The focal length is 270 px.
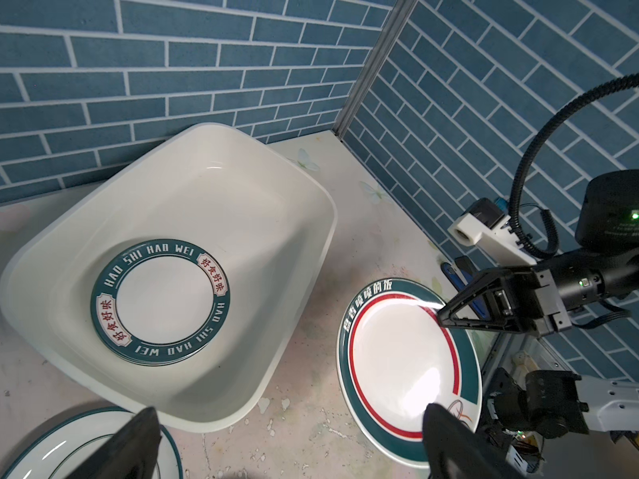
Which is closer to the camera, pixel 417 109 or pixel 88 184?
pixel 88 184

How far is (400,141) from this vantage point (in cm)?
84.8

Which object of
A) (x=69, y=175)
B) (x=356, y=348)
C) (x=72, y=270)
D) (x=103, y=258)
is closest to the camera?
(x=356, y=348)

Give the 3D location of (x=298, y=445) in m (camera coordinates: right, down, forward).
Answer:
(-0.030, 0.281, 0.370)

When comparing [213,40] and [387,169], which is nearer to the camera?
[213,40]

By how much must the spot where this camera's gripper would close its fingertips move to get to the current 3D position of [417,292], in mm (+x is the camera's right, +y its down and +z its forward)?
(126, 2, 242)

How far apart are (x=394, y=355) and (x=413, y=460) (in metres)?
0.09

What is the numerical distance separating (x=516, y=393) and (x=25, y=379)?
77.6cm

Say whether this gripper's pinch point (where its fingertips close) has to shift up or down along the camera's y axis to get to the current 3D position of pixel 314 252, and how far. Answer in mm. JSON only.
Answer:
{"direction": "up", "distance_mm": 33}

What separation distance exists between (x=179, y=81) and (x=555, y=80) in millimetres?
719

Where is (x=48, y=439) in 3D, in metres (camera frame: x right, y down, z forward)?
(-0.298, 0.205, 0.247)

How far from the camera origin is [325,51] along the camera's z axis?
0.66m

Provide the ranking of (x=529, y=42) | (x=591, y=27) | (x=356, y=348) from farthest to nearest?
(x=529, y=42), (x=591, y=27), (x=356, y=348)

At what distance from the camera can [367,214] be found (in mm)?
741

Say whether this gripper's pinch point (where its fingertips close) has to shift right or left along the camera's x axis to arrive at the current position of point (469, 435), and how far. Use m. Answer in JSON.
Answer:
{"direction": "right", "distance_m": 0.054}

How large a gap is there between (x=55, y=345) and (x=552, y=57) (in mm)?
933

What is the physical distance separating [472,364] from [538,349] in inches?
22.89

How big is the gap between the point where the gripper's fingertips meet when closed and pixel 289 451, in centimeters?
35.4

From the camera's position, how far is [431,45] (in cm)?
72.7

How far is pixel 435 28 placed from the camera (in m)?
0.71

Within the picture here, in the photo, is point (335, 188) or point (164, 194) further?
point (335, 188)

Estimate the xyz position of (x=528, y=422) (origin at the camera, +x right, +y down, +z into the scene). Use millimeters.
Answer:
(359, 297, 486)

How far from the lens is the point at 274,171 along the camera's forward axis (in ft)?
1.86

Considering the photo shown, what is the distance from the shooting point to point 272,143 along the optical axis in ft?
2.39

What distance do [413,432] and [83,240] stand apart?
466 mm

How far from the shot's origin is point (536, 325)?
0.29 m

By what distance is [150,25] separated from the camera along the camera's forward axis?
374mm
